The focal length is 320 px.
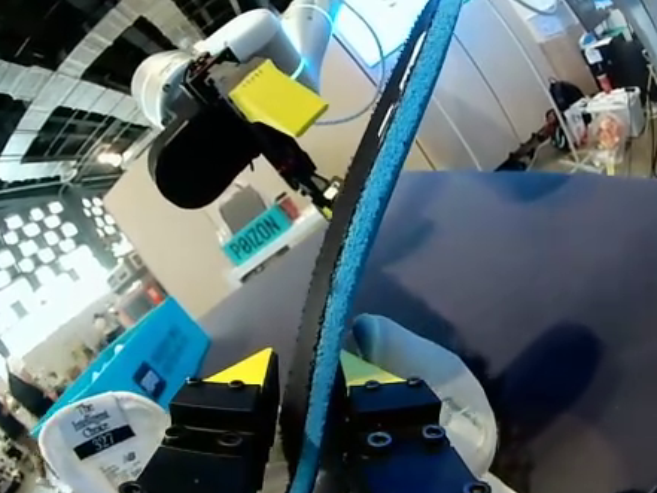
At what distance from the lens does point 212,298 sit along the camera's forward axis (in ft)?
8.298

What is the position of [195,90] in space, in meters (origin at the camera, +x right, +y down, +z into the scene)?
(-0.077, -0.092, 0.157)

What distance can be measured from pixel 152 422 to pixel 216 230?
7.895ft

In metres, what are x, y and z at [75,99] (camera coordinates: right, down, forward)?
(-4.421, -2.562, 3.739)

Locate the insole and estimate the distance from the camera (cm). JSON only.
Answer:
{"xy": [377, 180], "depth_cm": 7.6}

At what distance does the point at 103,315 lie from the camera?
475.6 cm

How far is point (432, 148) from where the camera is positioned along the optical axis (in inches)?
79.99

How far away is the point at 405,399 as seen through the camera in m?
0.075

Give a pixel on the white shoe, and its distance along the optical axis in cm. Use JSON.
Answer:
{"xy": [434, 359], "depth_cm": 11.0}

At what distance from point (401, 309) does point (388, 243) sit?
19.5 cm

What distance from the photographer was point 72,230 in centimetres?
503.0

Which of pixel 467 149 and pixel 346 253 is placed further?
pixel 467 149

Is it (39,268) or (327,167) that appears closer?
(327,167)

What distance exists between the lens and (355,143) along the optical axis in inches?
79.56

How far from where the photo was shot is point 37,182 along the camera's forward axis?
4537mm

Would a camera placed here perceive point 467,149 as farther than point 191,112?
Yes

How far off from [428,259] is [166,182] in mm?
305

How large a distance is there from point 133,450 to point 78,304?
671.1cm

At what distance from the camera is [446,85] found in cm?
192.4
